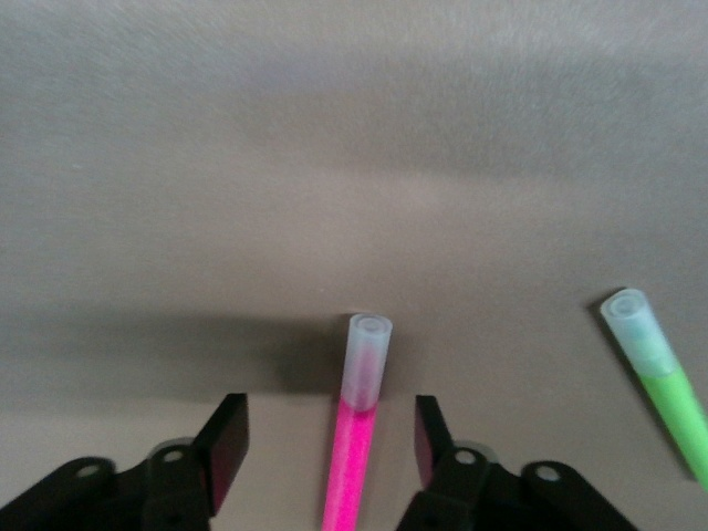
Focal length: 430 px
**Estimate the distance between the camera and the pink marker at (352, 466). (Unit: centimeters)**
roughly 18 cm

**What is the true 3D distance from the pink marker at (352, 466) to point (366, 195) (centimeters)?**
roughly 11 cm

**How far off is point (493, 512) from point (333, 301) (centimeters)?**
roughly 8 cm

